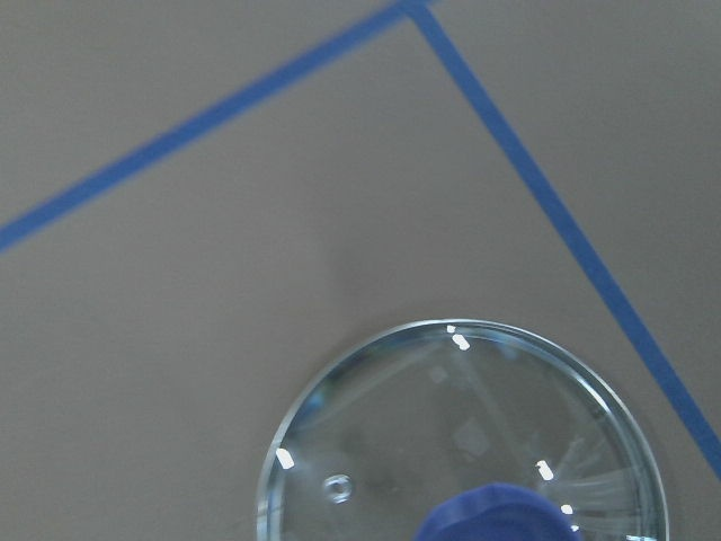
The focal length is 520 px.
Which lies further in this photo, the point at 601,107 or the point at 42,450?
the point at 601,107

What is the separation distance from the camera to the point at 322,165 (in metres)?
0.24

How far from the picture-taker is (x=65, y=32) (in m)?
0.25

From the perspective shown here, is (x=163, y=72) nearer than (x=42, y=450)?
No

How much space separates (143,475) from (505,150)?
22.0 centimetres

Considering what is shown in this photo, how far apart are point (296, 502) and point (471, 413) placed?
3.39 inches

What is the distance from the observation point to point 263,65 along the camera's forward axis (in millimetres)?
249

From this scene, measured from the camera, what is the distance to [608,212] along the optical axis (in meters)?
0.25

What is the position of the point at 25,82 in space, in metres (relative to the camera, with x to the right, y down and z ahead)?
(-0.158, -0.090, 0.246)

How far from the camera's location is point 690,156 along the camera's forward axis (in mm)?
251

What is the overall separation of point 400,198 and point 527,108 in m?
0.08

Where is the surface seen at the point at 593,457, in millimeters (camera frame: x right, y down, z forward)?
(103, 82, 232)

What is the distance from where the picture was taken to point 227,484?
0.23m

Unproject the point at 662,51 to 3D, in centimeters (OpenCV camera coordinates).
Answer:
(14.9, -10.9, 25.6)

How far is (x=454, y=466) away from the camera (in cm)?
23.2

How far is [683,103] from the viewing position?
253mm

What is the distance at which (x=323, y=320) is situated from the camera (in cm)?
23.6

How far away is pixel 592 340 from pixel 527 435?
52mm

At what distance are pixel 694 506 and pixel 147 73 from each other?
1.050 ft

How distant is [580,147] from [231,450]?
0.701 feet

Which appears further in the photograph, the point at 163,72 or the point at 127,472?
the point at 163,72
